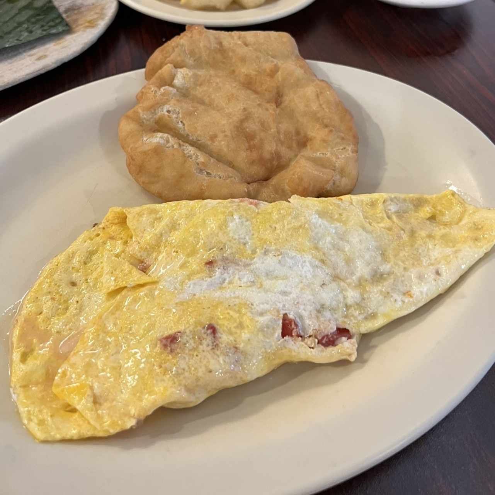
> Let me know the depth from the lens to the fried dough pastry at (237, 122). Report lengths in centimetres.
37.3 centimetres, roughly.
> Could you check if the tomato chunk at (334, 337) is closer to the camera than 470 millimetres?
yes
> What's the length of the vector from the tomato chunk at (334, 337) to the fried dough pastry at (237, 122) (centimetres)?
Somewhere around 13.1 centimetres.
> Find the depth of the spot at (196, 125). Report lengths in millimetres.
It's 375 millimetres away.
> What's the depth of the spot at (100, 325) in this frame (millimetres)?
It's 311 millimetres away.
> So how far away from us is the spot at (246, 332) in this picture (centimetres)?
30.4 centimetres, roughly.
